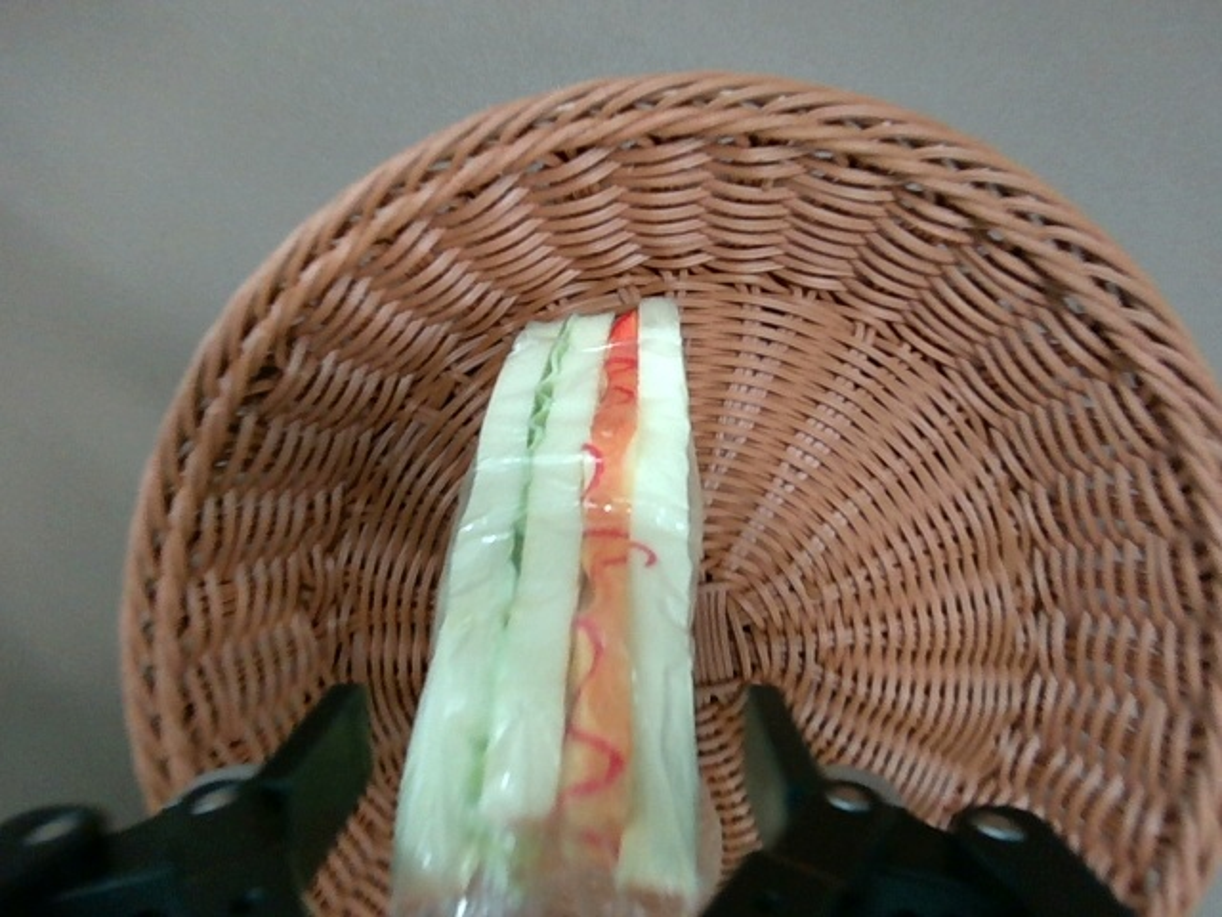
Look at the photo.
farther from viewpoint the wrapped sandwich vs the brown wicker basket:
the brown wicker basket
